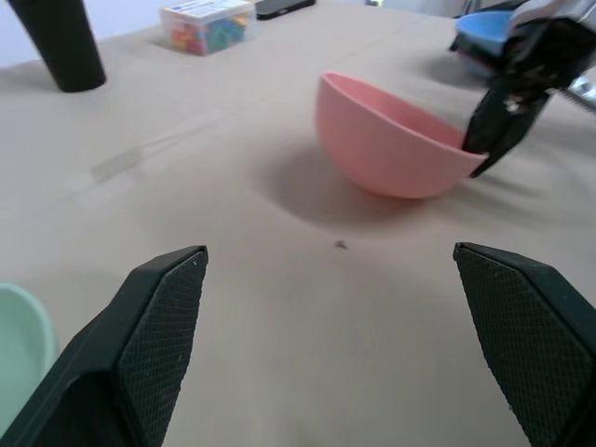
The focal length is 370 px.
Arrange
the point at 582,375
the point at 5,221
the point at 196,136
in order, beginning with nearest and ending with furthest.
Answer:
1. the point at 582,375
2. the point at 5,221
3. the point at 196,136

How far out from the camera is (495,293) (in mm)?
82

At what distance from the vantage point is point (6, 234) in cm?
27.8

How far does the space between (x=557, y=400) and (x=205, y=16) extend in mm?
615

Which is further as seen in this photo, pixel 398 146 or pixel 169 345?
pixel 398 146

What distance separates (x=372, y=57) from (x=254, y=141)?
0.275 metres

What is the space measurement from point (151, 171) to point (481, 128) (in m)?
0.275

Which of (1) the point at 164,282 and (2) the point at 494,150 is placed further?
(2) the point at 494,150

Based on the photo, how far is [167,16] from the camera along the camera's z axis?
22.26 inches

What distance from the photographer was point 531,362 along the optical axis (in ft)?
0.227

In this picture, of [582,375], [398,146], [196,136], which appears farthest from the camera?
[196,136]

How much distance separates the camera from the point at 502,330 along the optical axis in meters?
0.079

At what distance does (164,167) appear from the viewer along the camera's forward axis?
0.337 m

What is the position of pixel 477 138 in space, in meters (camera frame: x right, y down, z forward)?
(0.130, -0.063, 0.264)

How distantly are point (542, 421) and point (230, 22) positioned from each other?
645 millimetres

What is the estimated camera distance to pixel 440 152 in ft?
0.751

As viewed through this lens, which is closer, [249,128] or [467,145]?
[467,145]

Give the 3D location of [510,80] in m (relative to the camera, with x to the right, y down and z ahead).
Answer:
(0.146, -0.099, 0.248)

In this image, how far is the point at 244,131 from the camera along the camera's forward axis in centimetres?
37.9

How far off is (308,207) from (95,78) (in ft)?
1.259

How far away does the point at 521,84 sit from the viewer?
247mm

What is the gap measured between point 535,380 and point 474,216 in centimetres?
22.6

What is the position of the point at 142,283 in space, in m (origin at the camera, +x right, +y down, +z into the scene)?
(-0.031, 0.012, 0.072)
